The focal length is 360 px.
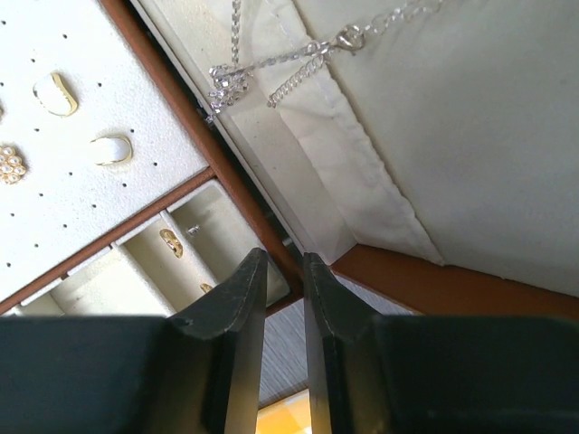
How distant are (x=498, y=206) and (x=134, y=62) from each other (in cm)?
12.9

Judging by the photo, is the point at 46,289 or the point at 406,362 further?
the point at 46,289

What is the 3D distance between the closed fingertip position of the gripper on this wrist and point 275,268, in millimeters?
6

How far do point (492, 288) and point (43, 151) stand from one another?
159 mm

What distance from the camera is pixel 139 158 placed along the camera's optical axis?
0.446 ft

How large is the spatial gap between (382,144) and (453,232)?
0.109ft

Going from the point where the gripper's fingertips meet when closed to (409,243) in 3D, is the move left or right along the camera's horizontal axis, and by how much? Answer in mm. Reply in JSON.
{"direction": "right", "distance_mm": 44}

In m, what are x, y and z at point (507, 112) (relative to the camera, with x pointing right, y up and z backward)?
(0.042, 0.020, -0.067)

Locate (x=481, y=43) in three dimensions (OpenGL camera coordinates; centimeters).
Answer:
(3.5, 3.2, -6.4)

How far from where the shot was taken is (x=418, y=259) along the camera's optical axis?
0.124m

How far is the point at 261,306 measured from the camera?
0.333 ft

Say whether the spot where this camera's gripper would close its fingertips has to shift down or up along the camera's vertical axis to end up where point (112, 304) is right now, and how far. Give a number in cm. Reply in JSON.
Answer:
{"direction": "down", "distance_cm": 2.1}

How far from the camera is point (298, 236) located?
0.501 feet

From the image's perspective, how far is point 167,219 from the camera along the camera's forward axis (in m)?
0.139

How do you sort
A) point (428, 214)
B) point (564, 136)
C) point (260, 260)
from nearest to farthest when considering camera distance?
1. point (564, 136)
2. point (428, 214)
3. point (260, 260)

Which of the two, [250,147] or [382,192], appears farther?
[250,147]

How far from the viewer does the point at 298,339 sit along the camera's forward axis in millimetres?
238

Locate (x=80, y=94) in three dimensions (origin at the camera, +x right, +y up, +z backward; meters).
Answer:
(-0.077, 0.045, -0.129)

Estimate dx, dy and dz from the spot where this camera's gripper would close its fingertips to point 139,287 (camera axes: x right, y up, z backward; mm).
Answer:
(-63, -13, -4)

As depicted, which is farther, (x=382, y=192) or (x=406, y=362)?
(x=382, y=192)

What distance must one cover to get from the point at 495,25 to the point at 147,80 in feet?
0.382

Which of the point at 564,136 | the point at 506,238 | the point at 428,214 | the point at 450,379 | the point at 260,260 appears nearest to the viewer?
the point at 450,379

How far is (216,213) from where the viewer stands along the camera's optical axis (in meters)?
0.148

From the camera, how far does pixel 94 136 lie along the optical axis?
0.133 meters

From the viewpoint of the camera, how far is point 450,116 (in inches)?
3.10

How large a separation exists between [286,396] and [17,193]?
203mm

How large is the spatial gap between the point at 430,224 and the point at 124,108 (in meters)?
0.117
